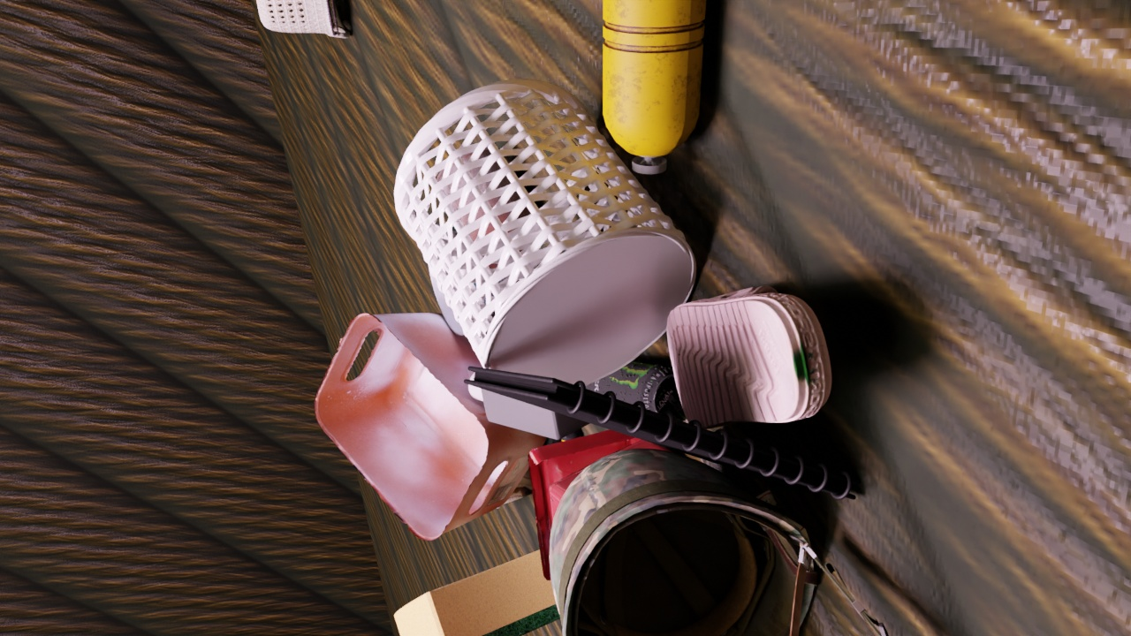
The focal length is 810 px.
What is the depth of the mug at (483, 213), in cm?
91.4
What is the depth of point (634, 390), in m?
0.705
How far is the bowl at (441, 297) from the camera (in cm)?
103.6
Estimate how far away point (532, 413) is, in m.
0.857
